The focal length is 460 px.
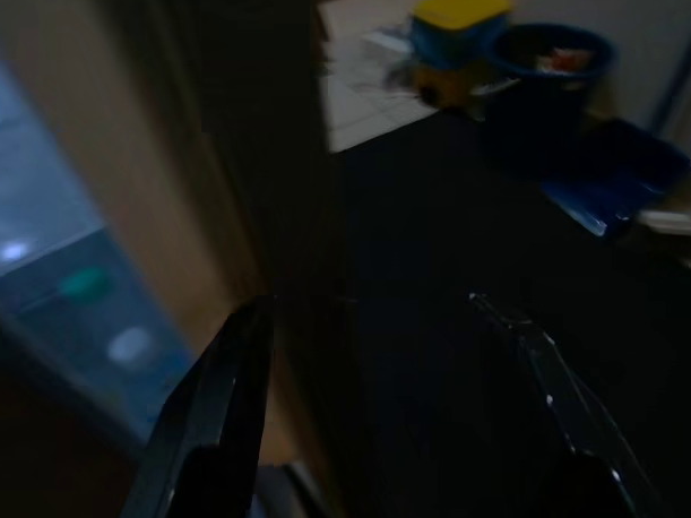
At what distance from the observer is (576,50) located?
1063 millimetres

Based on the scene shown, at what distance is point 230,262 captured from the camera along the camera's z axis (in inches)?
3.94

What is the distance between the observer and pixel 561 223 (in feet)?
3.370

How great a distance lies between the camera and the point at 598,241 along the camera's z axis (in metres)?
0.988

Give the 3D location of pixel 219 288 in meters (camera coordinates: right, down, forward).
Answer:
(-0.029, 0.007, 0.105)

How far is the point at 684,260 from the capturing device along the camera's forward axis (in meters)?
0.937

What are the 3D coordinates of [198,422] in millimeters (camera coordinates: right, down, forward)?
(-22, 25, 70)

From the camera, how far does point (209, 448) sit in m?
0.067

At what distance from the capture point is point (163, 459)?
66mm

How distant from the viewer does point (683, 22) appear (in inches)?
35.13

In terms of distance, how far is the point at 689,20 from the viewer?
0.884 m

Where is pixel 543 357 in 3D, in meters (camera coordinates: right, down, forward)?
(0.035, 0.018, 0.081)
